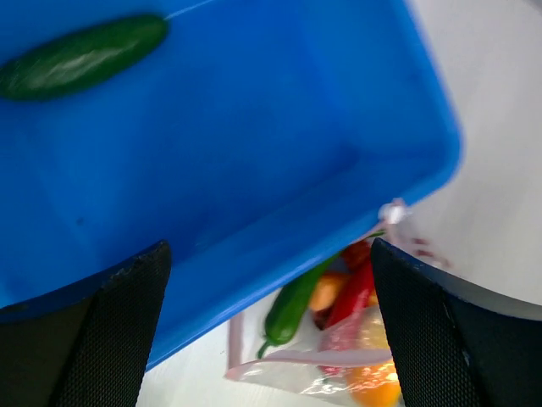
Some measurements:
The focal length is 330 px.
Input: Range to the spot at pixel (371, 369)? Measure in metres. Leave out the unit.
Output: 0.32
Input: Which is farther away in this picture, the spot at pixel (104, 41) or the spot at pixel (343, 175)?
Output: spot at pixel (343, 175)
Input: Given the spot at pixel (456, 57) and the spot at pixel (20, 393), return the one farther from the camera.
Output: spot at pixel (456, 57)
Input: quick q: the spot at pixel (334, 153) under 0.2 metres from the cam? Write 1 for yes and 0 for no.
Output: 0
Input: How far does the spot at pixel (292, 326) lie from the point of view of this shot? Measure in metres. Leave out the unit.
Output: 0.29
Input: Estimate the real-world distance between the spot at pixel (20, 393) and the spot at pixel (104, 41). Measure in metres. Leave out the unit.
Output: 0.32
